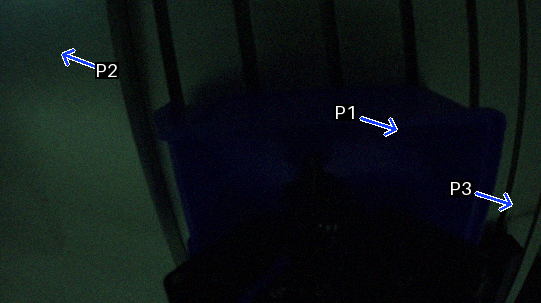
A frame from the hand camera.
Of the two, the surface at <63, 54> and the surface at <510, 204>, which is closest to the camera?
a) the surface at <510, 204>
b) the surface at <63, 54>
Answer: b
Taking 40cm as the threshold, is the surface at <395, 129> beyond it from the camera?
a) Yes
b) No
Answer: b
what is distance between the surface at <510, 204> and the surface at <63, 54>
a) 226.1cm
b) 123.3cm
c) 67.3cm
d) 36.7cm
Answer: d
